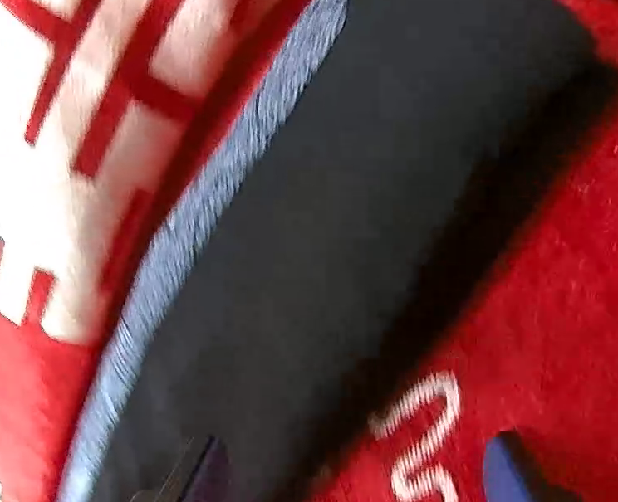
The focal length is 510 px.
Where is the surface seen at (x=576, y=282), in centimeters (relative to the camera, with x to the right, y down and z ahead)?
(7.0, 0.7, 12.1)

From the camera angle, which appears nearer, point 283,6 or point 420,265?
point 420,265

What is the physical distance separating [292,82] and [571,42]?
0.417 ft

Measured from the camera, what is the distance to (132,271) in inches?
13.77

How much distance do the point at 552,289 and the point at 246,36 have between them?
9.60 inches

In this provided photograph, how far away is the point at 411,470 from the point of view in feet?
0.476

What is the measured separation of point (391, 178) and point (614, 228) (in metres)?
0.071

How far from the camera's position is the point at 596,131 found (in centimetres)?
12.3

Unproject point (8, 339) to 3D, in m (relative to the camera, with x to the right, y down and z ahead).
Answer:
(-0.229, 0.060, 0.334)

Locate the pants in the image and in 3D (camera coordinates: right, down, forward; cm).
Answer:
(350, 179), at (1.4, -2.5, 17.5)

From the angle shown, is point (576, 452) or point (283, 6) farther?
point (283, 6)

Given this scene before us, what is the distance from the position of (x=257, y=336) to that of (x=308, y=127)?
86 millimetres

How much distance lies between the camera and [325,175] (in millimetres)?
186

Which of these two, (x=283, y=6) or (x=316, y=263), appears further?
(x=283, y=6)

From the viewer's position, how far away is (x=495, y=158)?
13.8 cm

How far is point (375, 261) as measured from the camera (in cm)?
16.2

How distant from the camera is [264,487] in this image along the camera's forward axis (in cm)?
18.7

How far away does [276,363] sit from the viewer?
19.2cm
